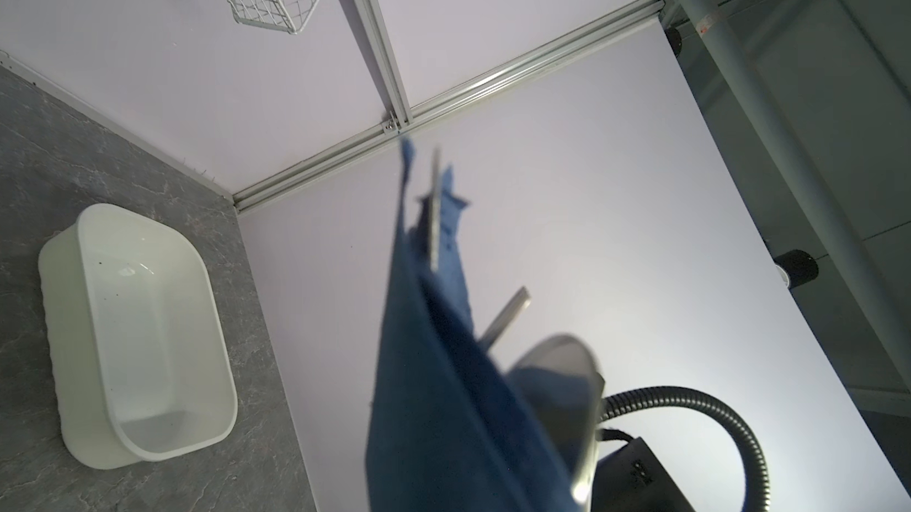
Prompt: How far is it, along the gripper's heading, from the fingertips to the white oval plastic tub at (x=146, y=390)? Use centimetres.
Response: 26.5

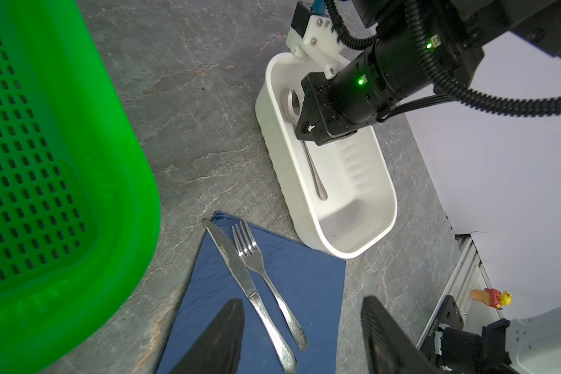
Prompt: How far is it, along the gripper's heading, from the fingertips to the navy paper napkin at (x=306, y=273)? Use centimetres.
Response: 14.6

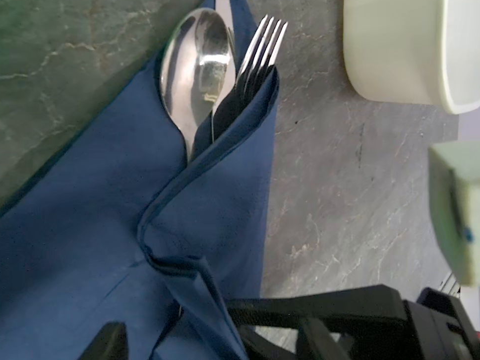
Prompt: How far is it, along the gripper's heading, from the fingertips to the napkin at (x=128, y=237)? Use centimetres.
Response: 4.4

